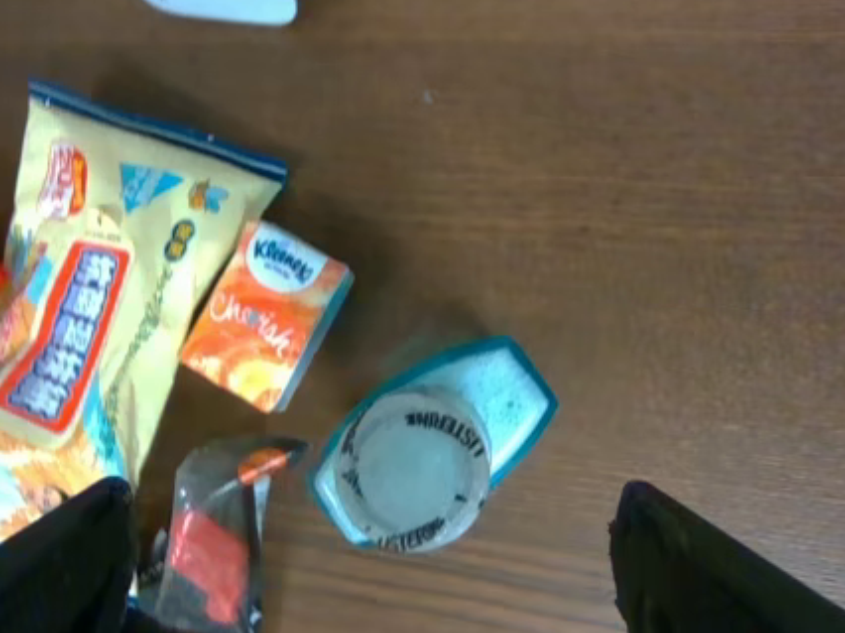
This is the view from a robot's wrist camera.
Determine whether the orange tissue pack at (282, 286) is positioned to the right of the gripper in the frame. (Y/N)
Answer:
N
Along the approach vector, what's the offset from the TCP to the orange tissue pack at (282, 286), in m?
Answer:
Around 0.189 m forward.
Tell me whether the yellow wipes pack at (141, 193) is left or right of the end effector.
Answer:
Confirmed: left.
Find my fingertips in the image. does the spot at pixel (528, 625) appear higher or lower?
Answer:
In the image, the spot at pixel (528, 625) appears lower than the fingertips.
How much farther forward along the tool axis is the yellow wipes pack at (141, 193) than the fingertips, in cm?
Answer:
21.6 cm more.
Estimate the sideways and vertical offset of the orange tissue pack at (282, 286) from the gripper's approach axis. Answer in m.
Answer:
The gripper should go 0.041 m left and 0.052 m down.
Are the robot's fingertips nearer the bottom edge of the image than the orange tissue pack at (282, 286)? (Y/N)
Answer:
Y.
